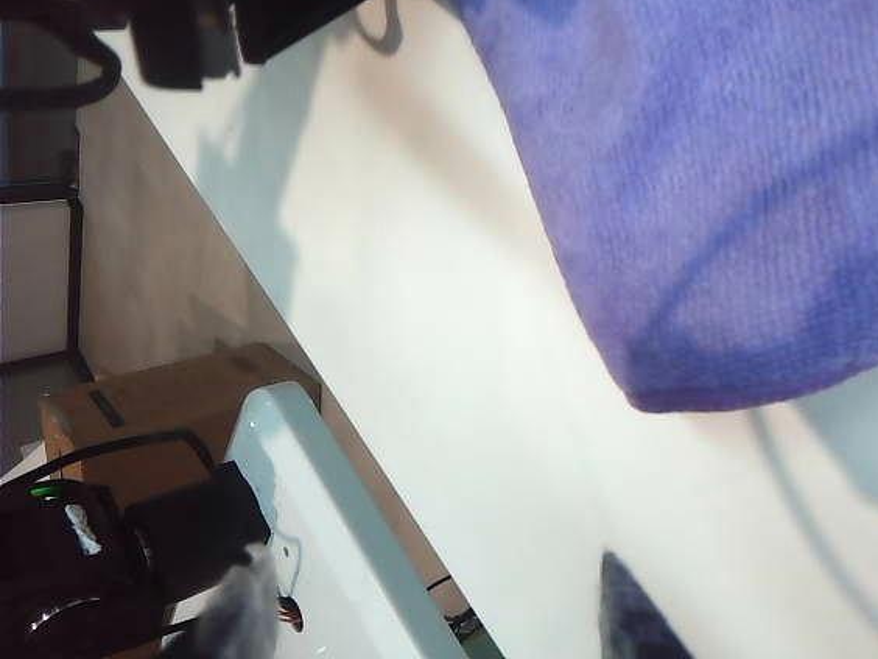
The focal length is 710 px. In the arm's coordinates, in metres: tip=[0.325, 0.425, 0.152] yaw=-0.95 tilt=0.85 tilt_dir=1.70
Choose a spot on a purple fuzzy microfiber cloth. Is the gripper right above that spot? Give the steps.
Purple fuzzy microfiber cloth: at (846, 83)
Where the gripper would land: (774, 396)
Gap right in the image ≈ 0.007 m
Gap up in the image ≈ 0.069 m
Image right, in the arm's axes = (cos(yaw), sin(yaw)) = (cos(-0.95), sin(-0.95)) = (0.582, -0.813)
Image up, in the arm's axes = (-sin(yaw), cos(yaw)) = (0.813, 0.582)
Move = gap right · image right + gap up · image up = 0.007 · (0.582, -0.813) + 0.069 · (0.813, 0.582) = (0.060, 0.034) m
Goal = tip + move = (0.325, 0.425) + (0.060, 0.034) = (0.385, 0.459) m
Distance to move = √(0.060² + 0.034²) = 0.069 m
Lined up (within 0.02 m)? 0.069 ≥ 0.02, so no
